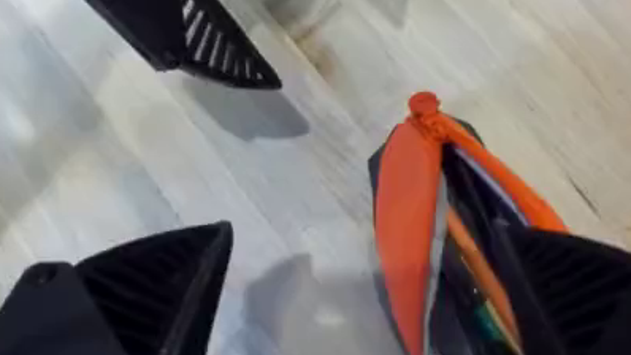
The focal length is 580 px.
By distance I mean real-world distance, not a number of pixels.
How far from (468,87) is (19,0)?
12.92 inches

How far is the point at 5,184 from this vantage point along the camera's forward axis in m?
0.414

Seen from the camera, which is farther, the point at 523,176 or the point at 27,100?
the point at 27,100

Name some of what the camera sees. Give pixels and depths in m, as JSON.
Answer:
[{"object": "bag", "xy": [451, 281], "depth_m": 0.347}]

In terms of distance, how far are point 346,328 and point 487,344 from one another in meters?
0.093

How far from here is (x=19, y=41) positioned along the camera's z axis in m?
0.430

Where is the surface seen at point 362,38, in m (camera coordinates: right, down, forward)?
(0.034, -0.099, 0.415)

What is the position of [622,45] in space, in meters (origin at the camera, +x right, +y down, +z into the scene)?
(0.219, -0.095, 0.402)

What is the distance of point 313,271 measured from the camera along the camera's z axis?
0.392m

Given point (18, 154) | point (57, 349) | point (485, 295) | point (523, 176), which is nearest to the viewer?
point (57, 349)

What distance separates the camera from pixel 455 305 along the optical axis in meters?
0.349

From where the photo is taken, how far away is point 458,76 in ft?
1.332

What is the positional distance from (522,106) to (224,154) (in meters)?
0.211

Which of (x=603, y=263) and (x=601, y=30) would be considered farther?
(x=601, y=30)

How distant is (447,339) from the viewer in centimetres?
35.4

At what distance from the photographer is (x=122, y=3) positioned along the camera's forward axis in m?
0.252

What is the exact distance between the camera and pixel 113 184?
0.410 m
